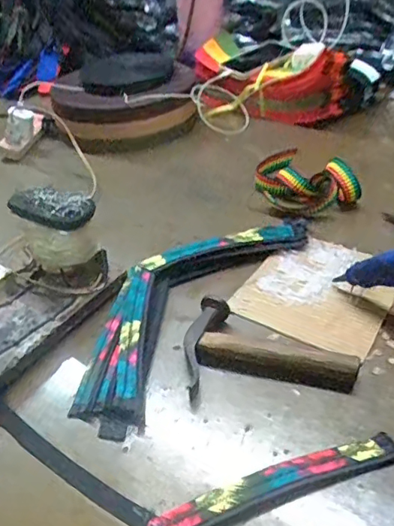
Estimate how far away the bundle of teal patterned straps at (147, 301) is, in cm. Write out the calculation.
Opposite edges: (298, 221), (107, 441)
Physical span ~ 33.7 cm
Span in pixels = sqrt((298 - 107)**2 + (441 - 221)**2) = 291 px
Focal length ~ 510 px
Distance = focal length * physical span / span in pixels = 510 * 33.7 / 291 = 59.1 cm
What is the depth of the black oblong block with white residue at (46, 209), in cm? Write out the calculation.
Opposite edges: (8, 200), (93, 216)
Physical span ~ 9.4 cm
Span in pixels = sqrt((93 - 8)**2 + (216 - 200)**2) = 86 px
Distance = focal length * physical span / span in pixels = 510 * 9.4 / 86 = 55.7 cm
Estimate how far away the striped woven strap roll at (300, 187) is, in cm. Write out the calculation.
Opposite edges: (254, 173), (361, 197)
Physical span ~ 15.5 cm
Span in pixels = sqrt((361 - 254)**2 + (197 - 173)**2) = 110 px
Distance = focal length * physical span / span in pixels = 510 * 15.5 / 110 = 71.9 cm
